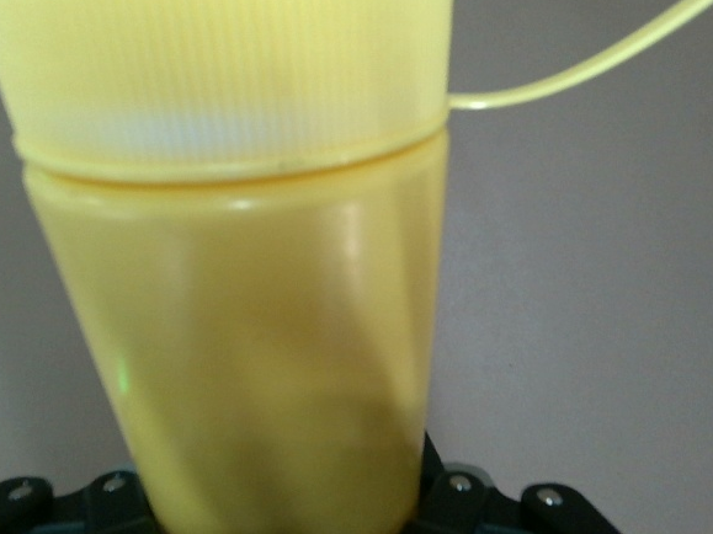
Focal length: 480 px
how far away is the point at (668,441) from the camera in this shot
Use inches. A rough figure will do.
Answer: 12 inches.
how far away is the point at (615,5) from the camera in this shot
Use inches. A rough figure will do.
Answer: 13 inches.
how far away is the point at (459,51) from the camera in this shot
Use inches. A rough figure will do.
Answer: 13 inches.
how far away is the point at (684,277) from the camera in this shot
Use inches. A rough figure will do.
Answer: 12 inches.
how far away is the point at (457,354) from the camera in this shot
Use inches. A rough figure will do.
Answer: 13 inches.
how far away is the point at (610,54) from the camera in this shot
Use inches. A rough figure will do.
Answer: 13 inches.
